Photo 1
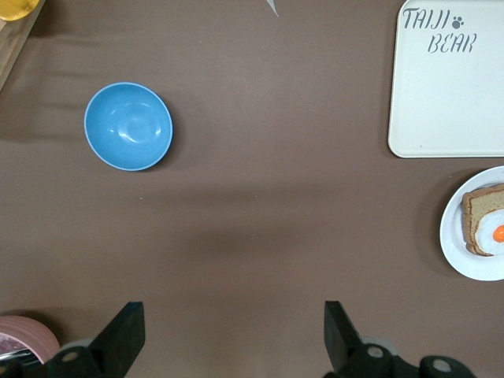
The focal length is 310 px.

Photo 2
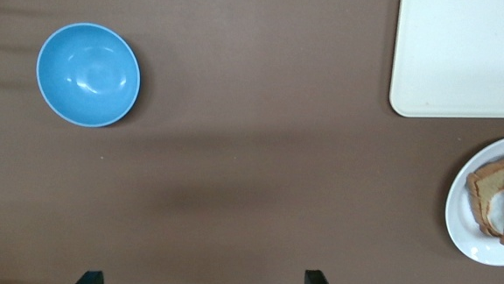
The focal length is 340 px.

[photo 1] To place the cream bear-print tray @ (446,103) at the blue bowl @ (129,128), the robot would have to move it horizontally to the left in the image.
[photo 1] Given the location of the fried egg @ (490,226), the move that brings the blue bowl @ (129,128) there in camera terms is 25 in to the right, 7 in down and 2 in forward.
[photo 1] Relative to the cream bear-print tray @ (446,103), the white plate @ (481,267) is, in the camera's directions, 4 in to the right, 12 in down and 2 in forward.
